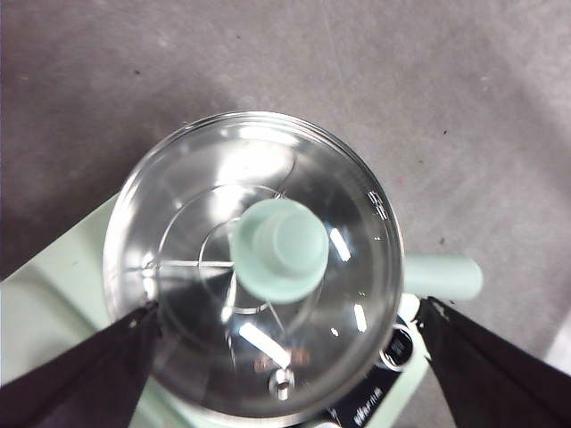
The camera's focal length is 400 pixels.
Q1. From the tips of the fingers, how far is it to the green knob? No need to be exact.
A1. Approximately 5 cm.

